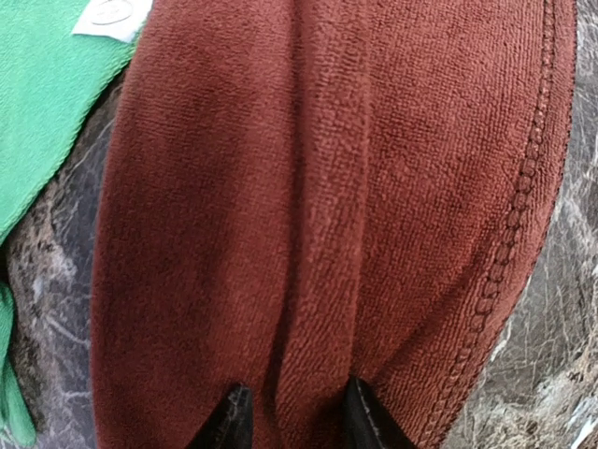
If this picture were projected onto a screen, which side would the white tag at x=117, y=19 be on for the audience in front: right or left?

left

If this image were projected onto a see-through screen, is the white tag at x=117, y=19 on the right or left for viewers behind the screen?

right

Is more or less of the green towel at x=54, y=72 found on the photo's right half than on its left half?

less

